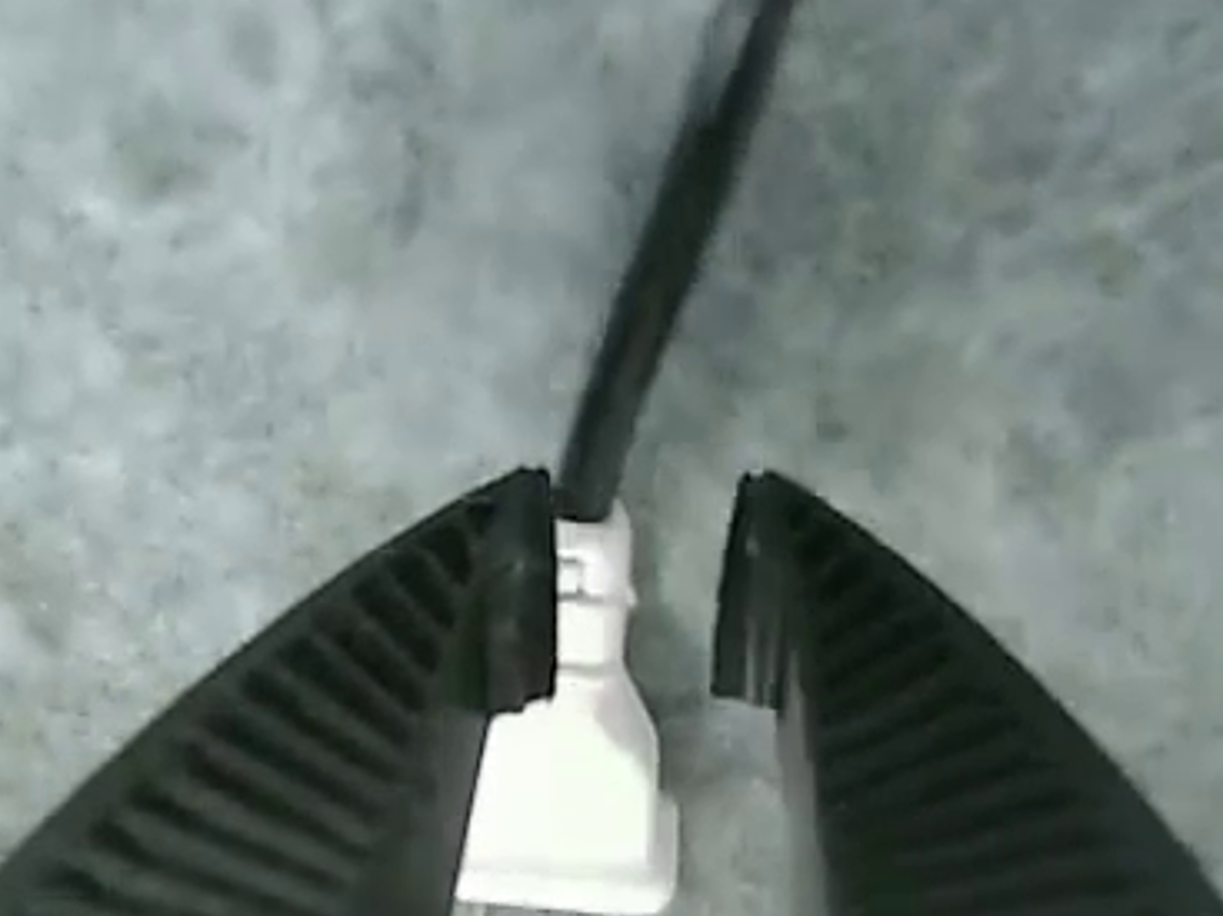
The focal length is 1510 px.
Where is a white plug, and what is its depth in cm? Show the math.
Location: (564, 784)
Endpoints: (563, 909), (603, 525)
Size in the image = √((603 − 563)² + (909 − 525)²) = 386 px
Actual size ≈ 3.5 cm
Distance from the camera = focal length × actual size / size in the image = 1510 × 3.5 / 386 = 13.7 cm
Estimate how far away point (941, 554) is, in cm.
14.3
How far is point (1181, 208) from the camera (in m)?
0.129
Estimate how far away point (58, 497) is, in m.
0.143
